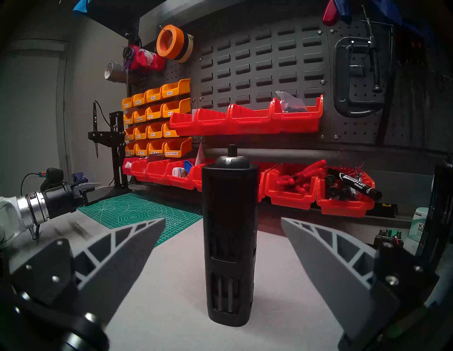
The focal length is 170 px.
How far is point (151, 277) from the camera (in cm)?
27.1
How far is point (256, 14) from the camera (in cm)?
48.4
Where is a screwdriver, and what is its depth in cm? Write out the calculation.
Pixel: (228, 243)
Edge pixels: (203, 237), (256, 237)
Span in the image = 256 - 203 = 53 px
Real span ≈ 5.6 cm
Distance = focal length · real span / span in the image = 170 · 5.6 / 53 = 18.0 cm
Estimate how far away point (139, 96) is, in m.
0.748
